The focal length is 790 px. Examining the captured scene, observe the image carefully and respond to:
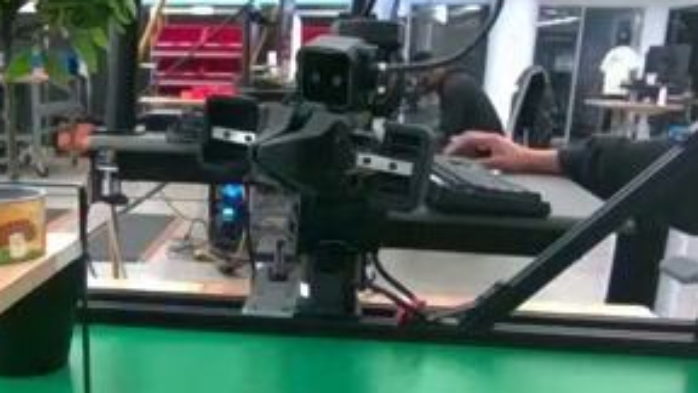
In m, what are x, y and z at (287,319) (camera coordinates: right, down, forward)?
(-0.062, 0.120, 0.766)

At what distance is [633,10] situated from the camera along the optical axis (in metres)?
4.91

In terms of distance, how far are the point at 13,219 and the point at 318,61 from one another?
0.29m

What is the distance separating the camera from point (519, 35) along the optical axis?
187.45 inches

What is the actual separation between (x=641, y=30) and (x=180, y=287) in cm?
455.8

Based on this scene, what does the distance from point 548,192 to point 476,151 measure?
24.7 centimetres

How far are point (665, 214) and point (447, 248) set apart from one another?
397 millimetres

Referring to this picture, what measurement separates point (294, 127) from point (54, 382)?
28.0cm

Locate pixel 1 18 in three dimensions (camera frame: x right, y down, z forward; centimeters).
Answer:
(-24.7, -12.8, 54.4)

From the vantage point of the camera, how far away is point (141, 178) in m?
1.19

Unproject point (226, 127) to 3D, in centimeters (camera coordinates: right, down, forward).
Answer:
(-10.0, -5.5, 63.7)

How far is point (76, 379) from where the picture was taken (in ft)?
1.99

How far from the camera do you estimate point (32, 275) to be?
39.9cm

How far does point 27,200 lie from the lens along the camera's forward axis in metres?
0.41

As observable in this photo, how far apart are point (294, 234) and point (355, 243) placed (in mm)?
58

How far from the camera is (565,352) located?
760 mm

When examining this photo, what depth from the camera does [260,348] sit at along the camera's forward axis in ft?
2.35

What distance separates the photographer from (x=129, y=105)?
1.21 m
